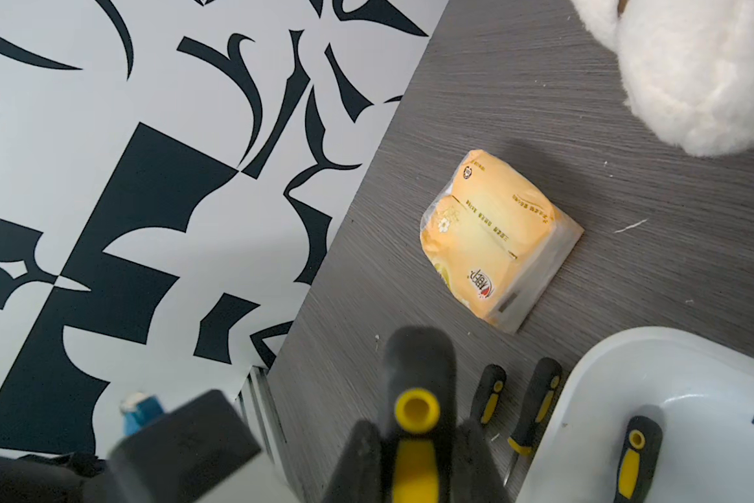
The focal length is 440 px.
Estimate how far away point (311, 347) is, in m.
0.593
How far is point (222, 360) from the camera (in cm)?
67.6
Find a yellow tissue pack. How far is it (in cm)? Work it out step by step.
Location: (501, 239)
Opposite edges: (453, 295), (532, 184)
Size in pixels = sqrt((532 - 453)**2 + (295 - 184)**2) = 136 px
Physical size ~ 10.4 cm
Depth = focal length * physical size / size in pixels = 440 * 10.4 / 136 = 33.6 cm
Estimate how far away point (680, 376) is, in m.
0.227
